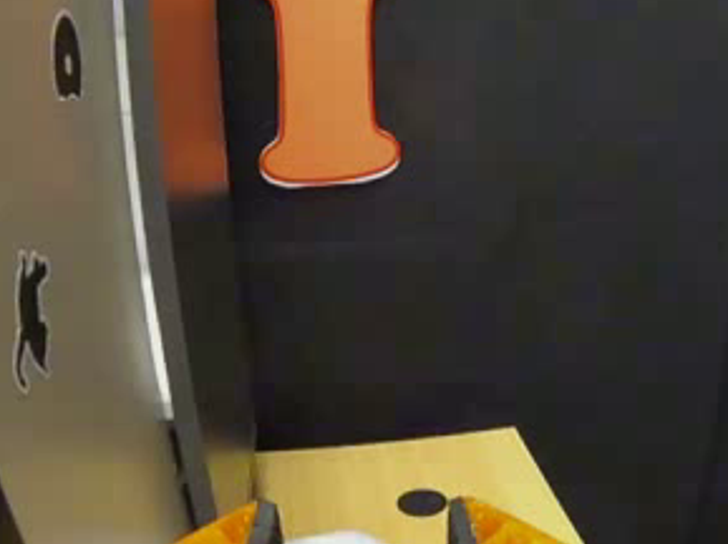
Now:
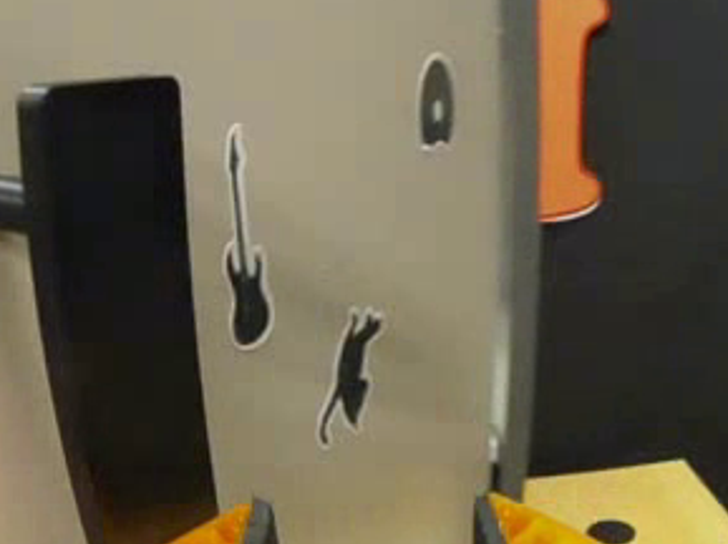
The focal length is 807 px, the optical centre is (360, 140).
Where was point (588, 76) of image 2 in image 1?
[376, 35]
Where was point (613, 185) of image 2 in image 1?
[411, 144]
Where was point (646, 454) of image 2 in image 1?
[466, 422]
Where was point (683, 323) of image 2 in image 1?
[497, 286]
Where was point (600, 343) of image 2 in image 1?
[401, 306]
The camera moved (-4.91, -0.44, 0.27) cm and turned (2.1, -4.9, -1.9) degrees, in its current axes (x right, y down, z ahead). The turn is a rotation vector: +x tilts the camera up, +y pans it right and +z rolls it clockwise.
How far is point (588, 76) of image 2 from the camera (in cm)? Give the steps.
In image 1: (376, 35)
Lens distortion: too large to triangulate
Depth ≈ 27.1 cm
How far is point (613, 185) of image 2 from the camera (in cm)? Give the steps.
In image 1: (411, 144)
Lens distortion: too large to triangulate
Depth ≈ 27.5 cm
